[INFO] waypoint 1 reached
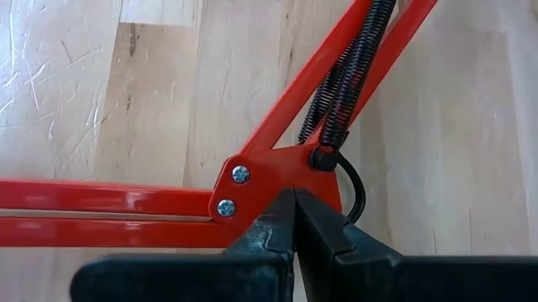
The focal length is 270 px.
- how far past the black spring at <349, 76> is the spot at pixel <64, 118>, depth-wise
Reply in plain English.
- Approximately 0.022 m.
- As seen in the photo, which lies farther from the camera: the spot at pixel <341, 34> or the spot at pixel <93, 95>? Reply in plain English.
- The spot at pixel <93, 95> lies farther out.
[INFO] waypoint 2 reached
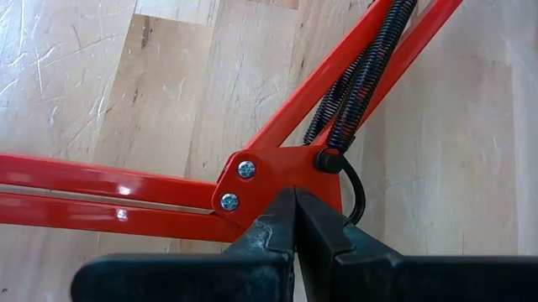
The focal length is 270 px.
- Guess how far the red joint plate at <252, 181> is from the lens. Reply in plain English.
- About 0.104 m from the camera.
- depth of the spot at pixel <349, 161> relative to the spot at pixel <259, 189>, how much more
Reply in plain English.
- That's about 0.036 m.
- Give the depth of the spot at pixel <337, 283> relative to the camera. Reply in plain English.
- I'd say 0.058 m.
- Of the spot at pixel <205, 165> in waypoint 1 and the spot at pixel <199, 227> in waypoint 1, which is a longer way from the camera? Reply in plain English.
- I'd go with the spot at pixel <205, 165> in waypoint 1.
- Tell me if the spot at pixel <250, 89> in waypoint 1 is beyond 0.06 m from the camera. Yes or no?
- yes
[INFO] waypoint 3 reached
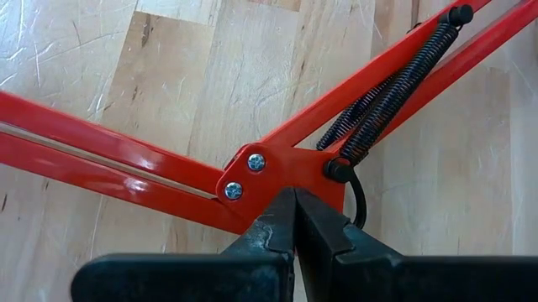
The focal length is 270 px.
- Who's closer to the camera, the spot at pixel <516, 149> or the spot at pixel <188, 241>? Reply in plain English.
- The spot at pixel <188, 241> is nearer.
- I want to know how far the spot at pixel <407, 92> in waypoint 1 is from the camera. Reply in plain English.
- Around 0.143 m.
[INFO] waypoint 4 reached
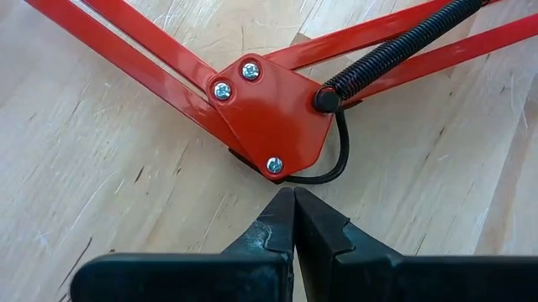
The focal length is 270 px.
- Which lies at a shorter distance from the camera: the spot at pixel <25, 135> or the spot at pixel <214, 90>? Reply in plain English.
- Pretty sure it's the spot at pixel <214, 90>.
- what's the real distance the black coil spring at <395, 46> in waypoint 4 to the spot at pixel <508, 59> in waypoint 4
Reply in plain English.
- About 0.110 m.
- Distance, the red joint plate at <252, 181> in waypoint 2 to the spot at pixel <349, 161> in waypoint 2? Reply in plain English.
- I'd say 0.061 m.
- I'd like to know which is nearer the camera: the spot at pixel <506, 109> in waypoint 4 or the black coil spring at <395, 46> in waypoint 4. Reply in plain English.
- The black coil spring at <395, 46> in waypoint 4 is nearer the lens.
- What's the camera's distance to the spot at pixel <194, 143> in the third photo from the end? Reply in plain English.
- Roughly 0.135 m.
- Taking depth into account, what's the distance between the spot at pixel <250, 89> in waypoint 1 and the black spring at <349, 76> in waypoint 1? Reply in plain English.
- 0.051 m
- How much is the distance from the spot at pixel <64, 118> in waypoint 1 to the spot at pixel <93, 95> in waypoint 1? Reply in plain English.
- Looks like 0.017 m.
